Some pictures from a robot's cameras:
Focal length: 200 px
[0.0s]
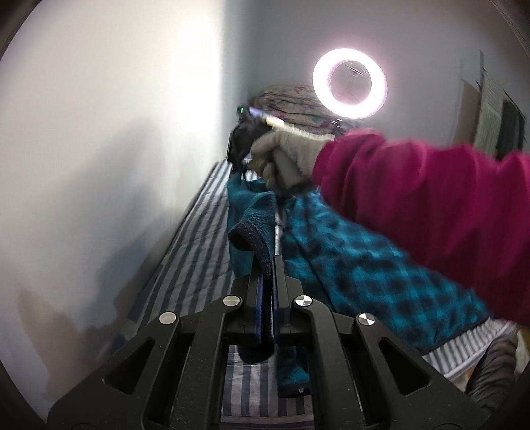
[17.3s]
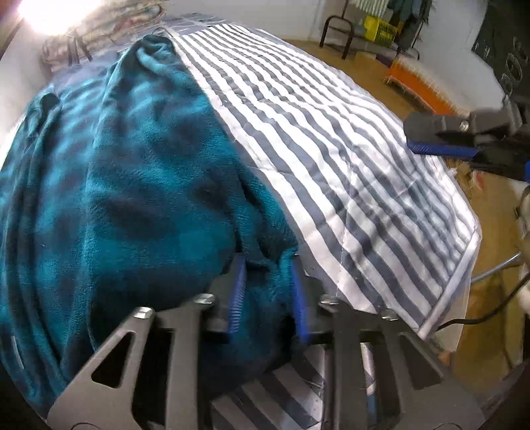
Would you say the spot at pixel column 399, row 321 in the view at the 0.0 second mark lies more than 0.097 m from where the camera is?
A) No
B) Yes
B)
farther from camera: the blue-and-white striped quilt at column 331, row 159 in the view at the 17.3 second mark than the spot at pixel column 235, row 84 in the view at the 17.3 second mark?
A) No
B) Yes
A)
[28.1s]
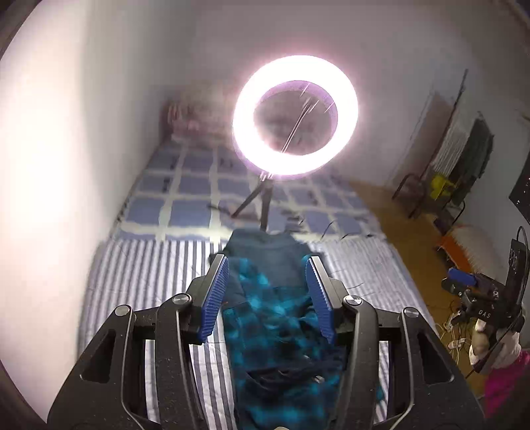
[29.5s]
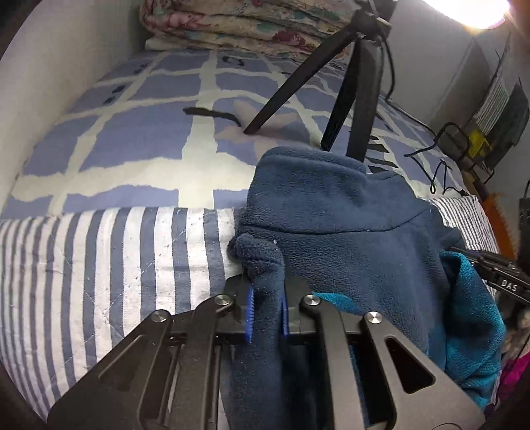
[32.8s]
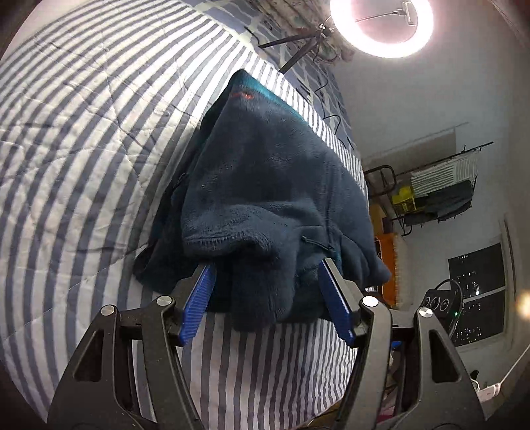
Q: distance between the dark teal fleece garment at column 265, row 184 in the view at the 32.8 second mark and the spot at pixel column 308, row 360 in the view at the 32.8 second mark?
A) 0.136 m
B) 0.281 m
B)
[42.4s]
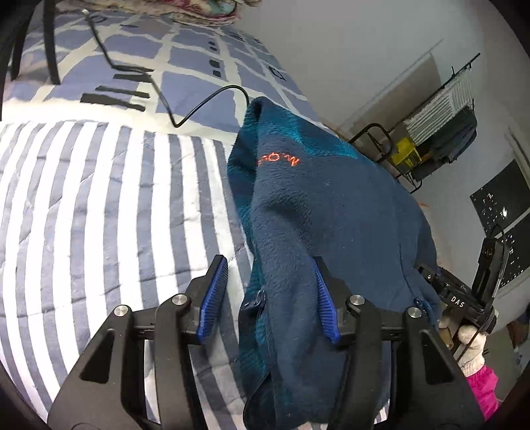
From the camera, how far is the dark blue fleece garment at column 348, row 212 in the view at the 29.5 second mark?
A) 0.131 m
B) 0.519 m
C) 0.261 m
A)
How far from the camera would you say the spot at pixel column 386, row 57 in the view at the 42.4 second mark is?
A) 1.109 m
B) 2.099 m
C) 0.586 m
A)
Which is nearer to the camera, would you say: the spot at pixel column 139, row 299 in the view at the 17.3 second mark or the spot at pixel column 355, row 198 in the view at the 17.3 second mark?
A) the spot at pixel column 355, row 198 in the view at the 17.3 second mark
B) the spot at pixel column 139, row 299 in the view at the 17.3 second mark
B)
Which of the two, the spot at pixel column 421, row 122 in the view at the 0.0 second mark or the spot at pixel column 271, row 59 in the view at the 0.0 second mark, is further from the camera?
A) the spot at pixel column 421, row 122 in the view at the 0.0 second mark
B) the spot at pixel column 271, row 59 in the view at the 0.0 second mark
A)
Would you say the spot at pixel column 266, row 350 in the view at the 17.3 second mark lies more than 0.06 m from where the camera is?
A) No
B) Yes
B)
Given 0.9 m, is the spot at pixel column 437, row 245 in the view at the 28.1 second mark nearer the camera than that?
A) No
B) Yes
A)
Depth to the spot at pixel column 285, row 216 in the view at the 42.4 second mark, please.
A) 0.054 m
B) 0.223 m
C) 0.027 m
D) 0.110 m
D)
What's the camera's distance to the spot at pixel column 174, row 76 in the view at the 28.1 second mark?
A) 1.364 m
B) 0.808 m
B)
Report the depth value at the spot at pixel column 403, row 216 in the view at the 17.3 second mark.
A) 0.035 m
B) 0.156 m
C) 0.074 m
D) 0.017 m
B)
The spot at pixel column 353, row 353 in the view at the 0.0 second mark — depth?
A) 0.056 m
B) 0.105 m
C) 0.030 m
A)
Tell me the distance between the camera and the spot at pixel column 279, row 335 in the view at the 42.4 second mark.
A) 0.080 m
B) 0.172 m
A)
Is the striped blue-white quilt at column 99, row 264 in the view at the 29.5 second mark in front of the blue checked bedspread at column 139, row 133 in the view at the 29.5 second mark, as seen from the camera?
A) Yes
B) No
A)
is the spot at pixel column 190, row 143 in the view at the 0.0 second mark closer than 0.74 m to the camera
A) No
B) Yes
B)
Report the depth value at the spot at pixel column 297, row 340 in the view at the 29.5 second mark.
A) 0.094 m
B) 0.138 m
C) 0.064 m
C)
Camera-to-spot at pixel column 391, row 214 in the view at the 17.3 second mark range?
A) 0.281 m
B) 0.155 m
B)
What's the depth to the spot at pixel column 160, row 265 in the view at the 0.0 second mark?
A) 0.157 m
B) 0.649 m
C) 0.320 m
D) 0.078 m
C)
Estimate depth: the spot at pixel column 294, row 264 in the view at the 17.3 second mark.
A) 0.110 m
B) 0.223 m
A)
